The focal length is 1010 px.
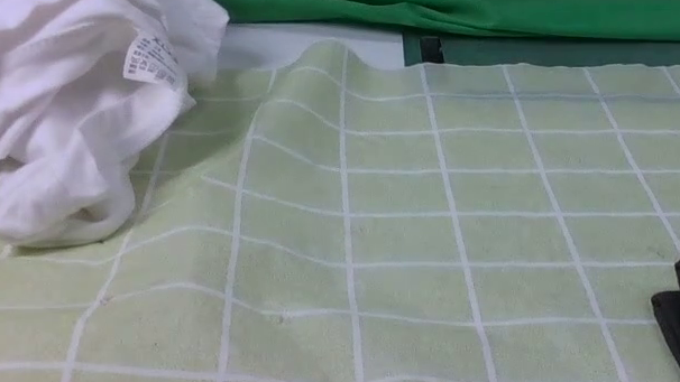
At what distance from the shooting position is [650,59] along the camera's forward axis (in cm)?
60.2

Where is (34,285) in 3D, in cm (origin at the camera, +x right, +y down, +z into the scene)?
(-11.3, 3.5, 38.9)

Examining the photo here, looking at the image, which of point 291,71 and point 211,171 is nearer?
point 211,171

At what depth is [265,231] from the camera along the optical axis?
41.9 cm

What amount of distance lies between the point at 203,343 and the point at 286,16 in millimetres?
324

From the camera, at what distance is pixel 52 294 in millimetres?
383

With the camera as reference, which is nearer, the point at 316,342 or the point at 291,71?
the point at 316,342

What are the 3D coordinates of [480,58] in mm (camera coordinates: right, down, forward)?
(83, -78, 597)

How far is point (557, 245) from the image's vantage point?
1.400 feet

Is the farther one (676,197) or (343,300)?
(676,197)

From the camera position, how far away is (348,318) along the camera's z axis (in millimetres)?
378

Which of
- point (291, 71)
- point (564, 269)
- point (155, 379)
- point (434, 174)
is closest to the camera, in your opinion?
point (155, 379)

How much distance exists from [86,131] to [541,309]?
19.9cm

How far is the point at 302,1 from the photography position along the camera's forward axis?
2.091 feet

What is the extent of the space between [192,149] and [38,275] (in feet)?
0.388

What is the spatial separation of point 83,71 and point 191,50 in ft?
0.260

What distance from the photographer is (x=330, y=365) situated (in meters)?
0.354

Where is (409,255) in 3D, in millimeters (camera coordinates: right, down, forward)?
(28, 27, 418)

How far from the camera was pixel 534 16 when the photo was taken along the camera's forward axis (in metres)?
0.630

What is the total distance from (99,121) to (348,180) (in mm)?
112

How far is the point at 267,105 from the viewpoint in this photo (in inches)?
19.86

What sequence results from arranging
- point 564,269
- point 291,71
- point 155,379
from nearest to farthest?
point 155,379 → point 564,269 → point 291,71

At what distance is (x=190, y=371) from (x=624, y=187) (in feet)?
0.758
